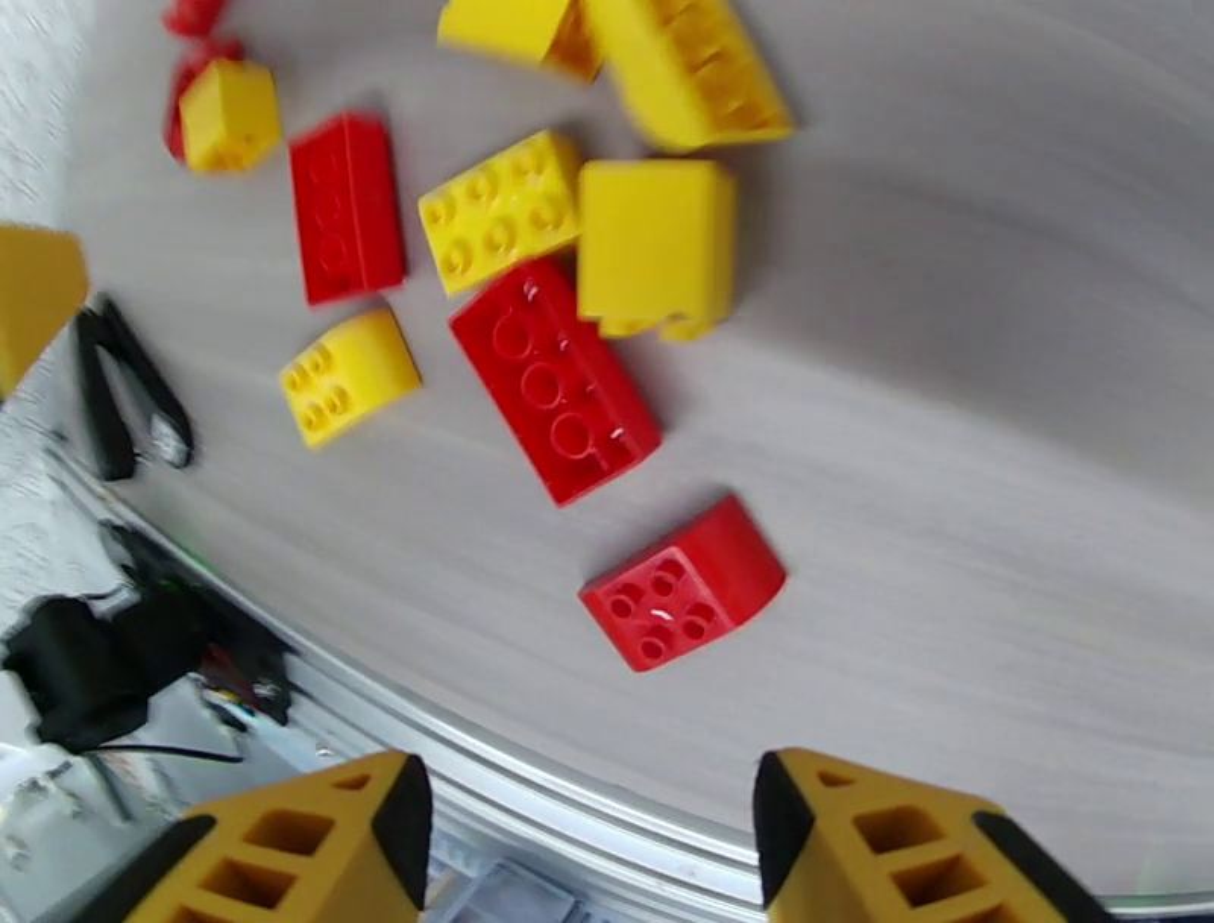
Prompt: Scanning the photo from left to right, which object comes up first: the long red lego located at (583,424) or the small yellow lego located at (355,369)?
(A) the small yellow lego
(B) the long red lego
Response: (A) the small yellow lego

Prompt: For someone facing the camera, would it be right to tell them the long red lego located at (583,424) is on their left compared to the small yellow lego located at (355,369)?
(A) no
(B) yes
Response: (B) yes

